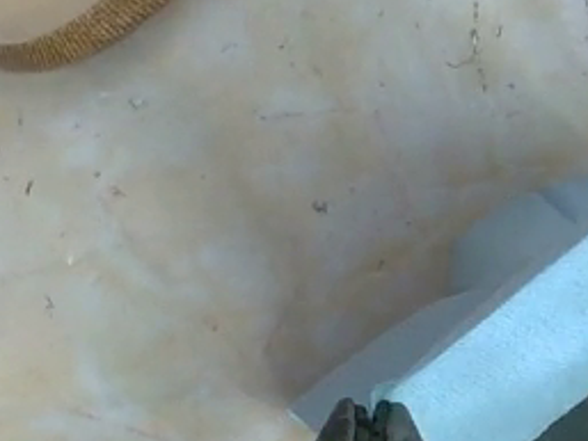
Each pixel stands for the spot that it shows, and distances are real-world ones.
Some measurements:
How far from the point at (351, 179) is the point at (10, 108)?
8.4 centimeters or so.
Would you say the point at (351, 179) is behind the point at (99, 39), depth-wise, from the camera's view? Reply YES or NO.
YES
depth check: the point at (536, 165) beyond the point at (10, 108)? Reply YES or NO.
YES
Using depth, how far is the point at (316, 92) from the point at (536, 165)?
Just about 6.6 centimeters.
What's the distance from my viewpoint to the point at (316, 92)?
It's about 23.6 centimeters away.
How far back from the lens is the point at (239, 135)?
22.9 centimeters, roughly.
